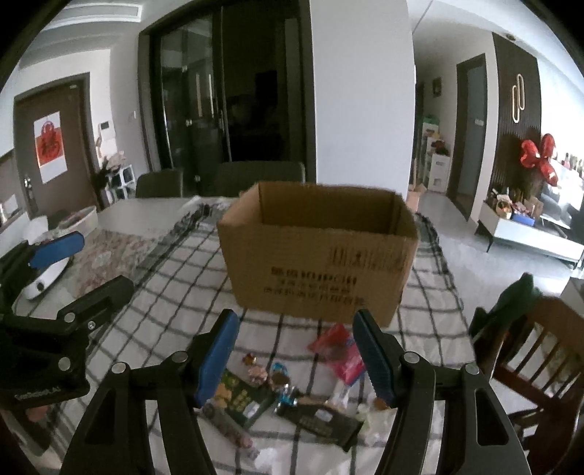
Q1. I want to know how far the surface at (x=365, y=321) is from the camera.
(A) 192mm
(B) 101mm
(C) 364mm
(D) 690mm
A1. B

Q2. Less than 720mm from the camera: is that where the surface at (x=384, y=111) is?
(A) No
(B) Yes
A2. A

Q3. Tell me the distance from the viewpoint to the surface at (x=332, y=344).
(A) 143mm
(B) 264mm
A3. B

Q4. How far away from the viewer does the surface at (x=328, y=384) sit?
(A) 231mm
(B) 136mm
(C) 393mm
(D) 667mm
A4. A

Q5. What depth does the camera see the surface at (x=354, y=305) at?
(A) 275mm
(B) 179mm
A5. A

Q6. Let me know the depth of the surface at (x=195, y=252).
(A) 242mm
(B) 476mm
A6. B

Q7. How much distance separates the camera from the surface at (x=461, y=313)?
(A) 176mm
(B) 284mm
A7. B

